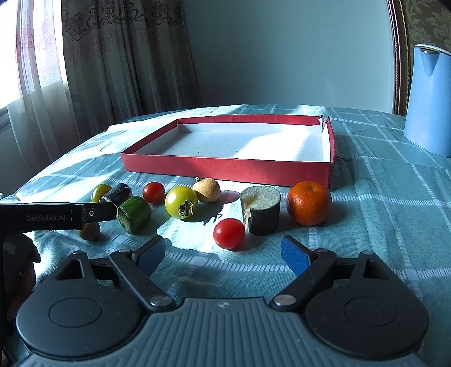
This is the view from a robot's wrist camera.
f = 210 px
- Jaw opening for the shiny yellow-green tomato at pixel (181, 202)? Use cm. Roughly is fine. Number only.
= 3
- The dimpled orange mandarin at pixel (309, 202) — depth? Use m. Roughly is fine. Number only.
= 0.17
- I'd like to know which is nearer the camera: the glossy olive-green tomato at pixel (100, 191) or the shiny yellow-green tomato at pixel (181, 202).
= shiny yellow-green tomato
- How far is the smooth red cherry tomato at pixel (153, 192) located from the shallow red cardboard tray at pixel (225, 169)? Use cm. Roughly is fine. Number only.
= 9
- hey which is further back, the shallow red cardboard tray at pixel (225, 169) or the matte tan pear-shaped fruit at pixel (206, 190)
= shallow red cardboard tray
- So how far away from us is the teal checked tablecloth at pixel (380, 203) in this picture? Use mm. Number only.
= 183
